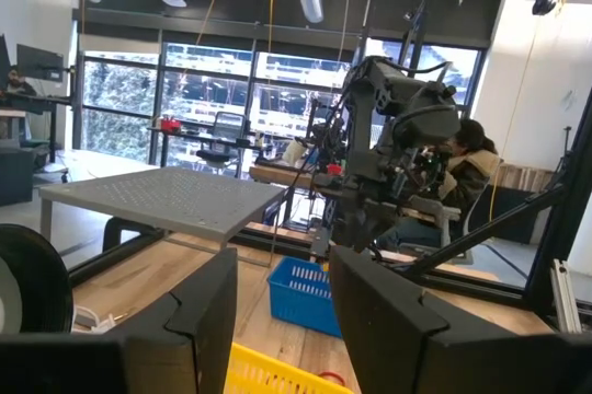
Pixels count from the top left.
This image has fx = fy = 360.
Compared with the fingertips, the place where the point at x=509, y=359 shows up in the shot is lower.
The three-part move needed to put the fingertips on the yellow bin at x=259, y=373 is 0.7 cm left, 20.4 cm down and 15.3 cm forward.
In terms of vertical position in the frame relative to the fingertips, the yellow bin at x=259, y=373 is further down.
